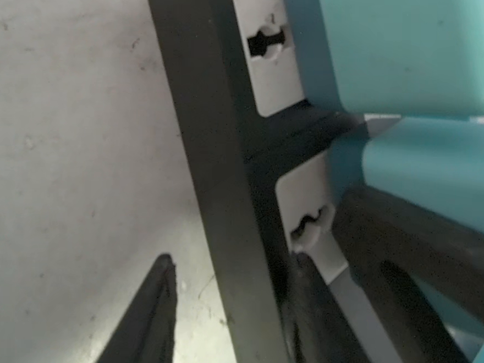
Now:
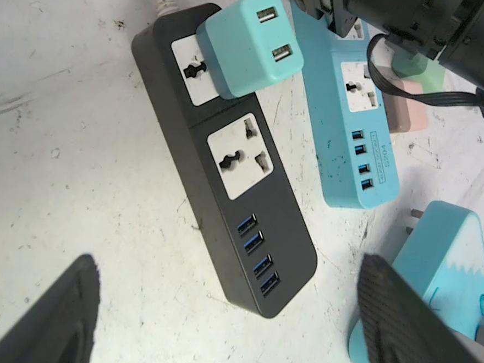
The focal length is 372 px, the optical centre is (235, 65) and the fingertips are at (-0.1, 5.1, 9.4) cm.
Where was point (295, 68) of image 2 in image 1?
out of view
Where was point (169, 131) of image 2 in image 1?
[201, 157]
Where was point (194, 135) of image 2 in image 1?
[252, 173]
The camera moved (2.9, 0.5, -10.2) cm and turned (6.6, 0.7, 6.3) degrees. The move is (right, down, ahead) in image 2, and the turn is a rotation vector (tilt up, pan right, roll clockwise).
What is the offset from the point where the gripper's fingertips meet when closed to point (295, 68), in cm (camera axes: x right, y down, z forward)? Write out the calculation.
Match in image 1: out of view, so can't triangulate
Estimated depth ≈ 17.5 cm
Right of the camera = (x - centre x) × depth / focal length = (295 - 235) × 17.5 / 372 = 2.8 cm
Down from the camera = (y - centre y) × depth / focal length = (68 - 65) × 17.5 / 372 = 0.1 cm
From the fingertips = (right, down, depth) - fingertips = (2.8, 0.1, 17.5) - (-0.1, 5.1, 9.4) = (2.9, -5.0, 8.1) cm
If I closed now, would that point be between the fingertips? no
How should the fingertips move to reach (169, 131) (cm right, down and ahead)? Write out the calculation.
Match in image 1: (201, 157)
Lens distortion: small
Without the rotation = (201, 157) rotated by (-6.6, -0.7, -6.3) degrees = (208, 208)
Disparity in y = 208 - 131 = 77 px
Pixels from centre = 208 - 65 = 143 px
Depth = (focal length × move down - pixels from centre × move ahead) / disparity = (372 × 0.5 - 143 × (-10.2)) / 77 = (186 - (-1458.6)) / 77 = 1644.6 / 77 = 21.4 cm
Right of the camera ≈ -3.8 cm
Down from the camera ≈ 3.5 cm
From the fingertips = (right, down, depth) - fingertips = (-3.8, 3.5, 21.4) - (-0.1, 5.1, 9.4) = (-3.7, -1.6, 12.0) cm
If I closed now, would that point be between the fingertips? no
